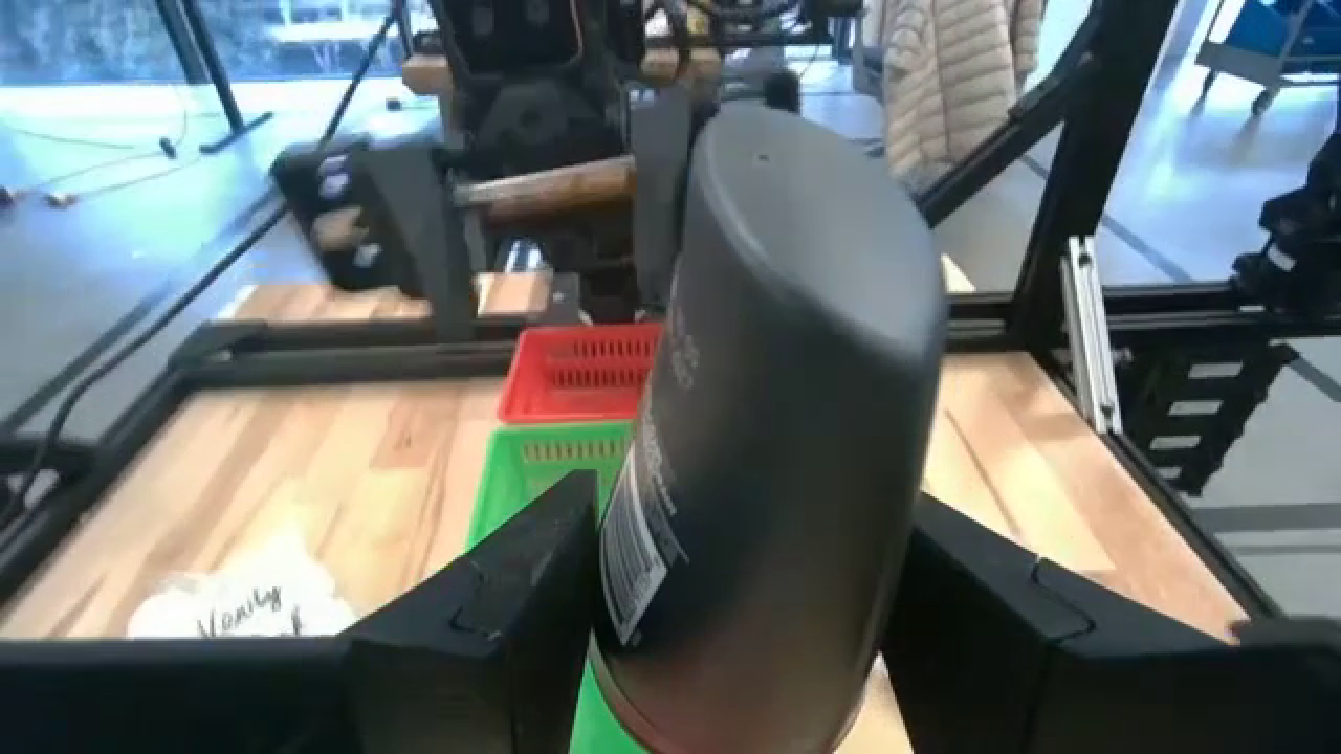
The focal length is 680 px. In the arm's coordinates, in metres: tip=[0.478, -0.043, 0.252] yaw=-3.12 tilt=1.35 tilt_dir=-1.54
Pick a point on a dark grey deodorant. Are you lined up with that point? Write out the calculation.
Dark grey deodorant: at (765, 398)
Going straight down, the gripper lands at: (737, 501)
Offset right in the picture ≈ 0.000 m
Offset up in the picture ≈ -0.030 m, after correcting for the viewing angle (in raw pixels, the point is above the landing spot)
Picture right, in the arm's axes = (cos(yaw), sin(yaw)) = (cos(-3.12), sin(-3.12)) = (-1.000, -0.022)
Picture up, in the arm's axes = (-sin(yaw), cos(yaw)) = (0.022, -1.000)
Move = offset right × picture right + offset up × picture up = 0.000 × (-1.000, -0.022) + (-0.030) × (0.022, -1.000) = (-0.001, 0.030) m
New position = tip + move = (0.478, -0.043) + (-0.001, 0.030) = (0.477, -0.013) m
Length of the move = √((-0.001)² + 0.030²) = 0.030 m
Lined up (within 0.02 m)? 0.030 ≥ 0.02, so no
